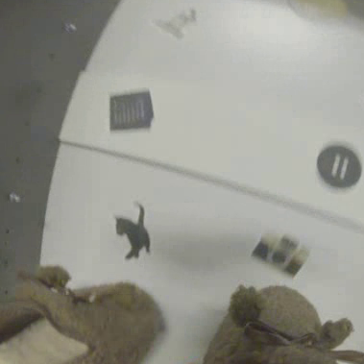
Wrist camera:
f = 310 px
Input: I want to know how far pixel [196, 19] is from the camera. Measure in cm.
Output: 25.2 cm
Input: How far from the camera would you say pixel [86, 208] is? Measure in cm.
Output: 26.1 cm
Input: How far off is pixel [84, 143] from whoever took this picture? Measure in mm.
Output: 261 mm
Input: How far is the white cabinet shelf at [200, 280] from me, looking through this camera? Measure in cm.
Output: 24.5 cm
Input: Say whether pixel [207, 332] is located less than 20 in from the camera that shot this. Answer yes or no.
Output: yes
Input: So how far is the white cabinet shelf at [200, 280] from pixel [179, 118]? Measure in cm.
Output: 15.1 cm
